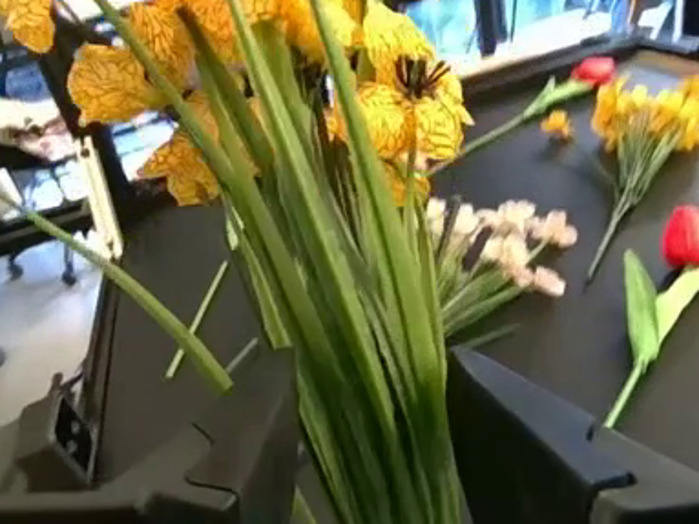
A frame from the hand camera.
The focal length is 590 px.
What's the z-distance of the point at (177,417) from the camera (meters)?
0.407 m
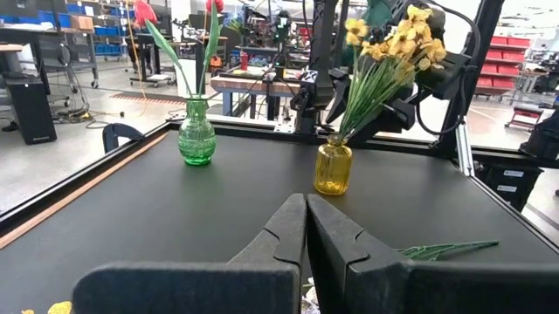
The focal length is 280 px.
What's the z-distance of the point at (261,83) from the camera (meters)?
1.808 m
